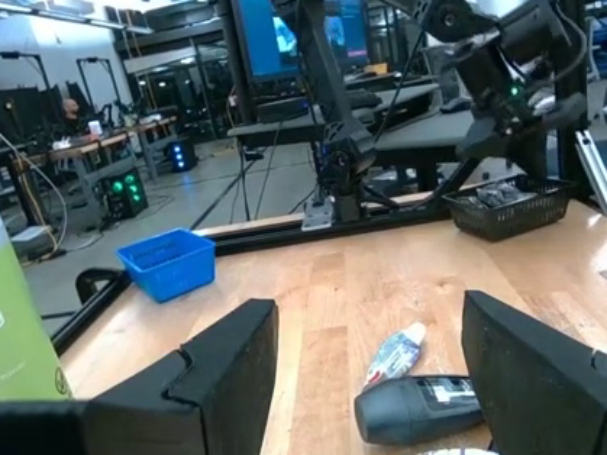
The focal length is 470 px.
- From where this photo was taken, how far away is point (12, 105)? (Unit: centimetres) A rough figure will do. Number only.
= 380
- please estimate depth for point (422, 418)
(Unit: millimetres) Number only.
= 317
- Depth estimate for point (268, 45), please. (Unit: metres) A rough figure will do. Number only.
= 1.26
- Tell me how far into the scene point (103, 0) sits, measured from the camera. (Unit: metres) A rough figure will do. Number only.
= 4.81
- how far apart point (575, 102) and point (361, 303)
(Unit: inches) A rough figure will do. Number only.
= 14
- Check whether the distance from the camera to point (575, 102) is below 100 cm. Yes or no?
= yes
